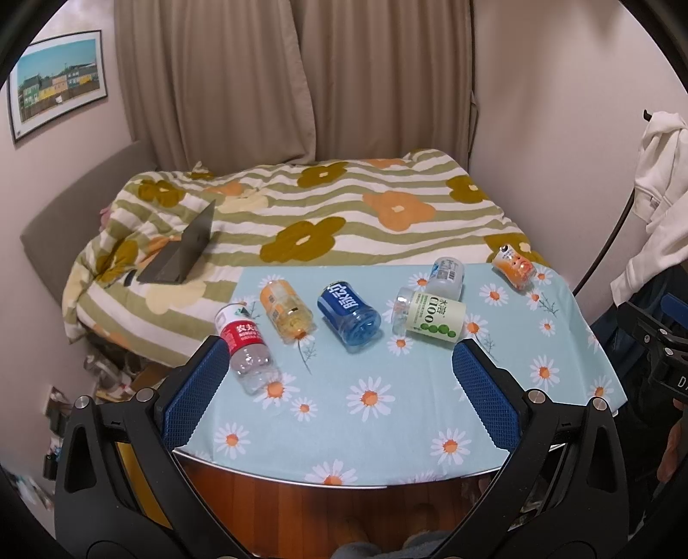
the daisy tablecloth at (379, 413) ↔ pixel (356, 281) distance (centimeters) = 25
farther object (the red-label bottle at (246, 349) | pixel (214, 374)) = red-label bottle at (246, 349)
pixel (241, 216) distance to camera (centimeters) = 106
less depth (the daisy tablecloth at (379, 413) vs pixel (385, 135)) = daisy tablecloth at (379, 413)
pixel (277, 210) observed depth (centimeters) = 111
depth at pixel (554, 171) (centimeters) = 75
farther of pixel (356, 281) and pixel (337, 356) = pixel (356, 281)
